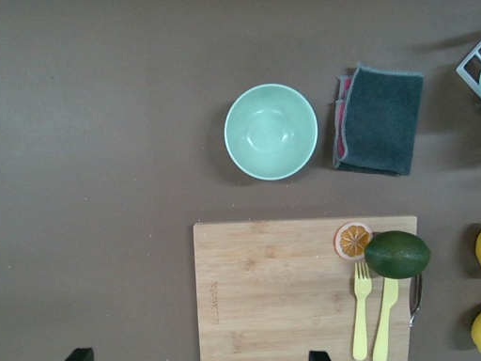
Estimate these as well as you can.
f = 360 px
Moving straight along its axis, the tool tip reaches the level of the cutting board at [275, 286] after 374 mm.
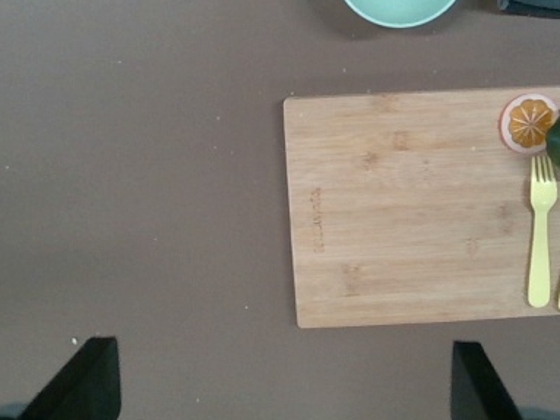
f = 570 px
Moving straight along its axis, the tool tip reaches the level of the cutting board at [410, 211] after 391 mm.
